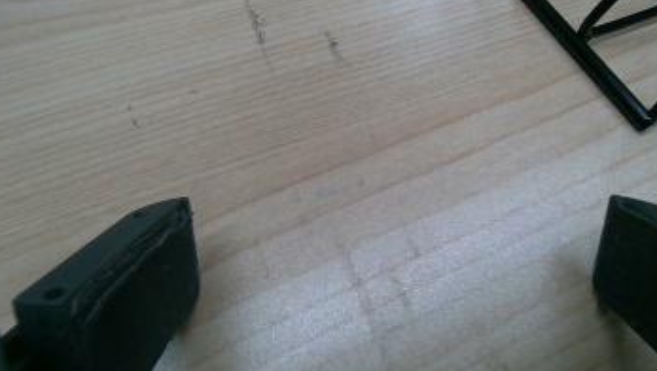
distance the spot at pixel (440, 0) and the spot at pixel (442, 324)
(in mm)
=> 106 millimetres
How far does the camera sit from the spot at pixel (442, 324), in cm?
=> 9 centimetres
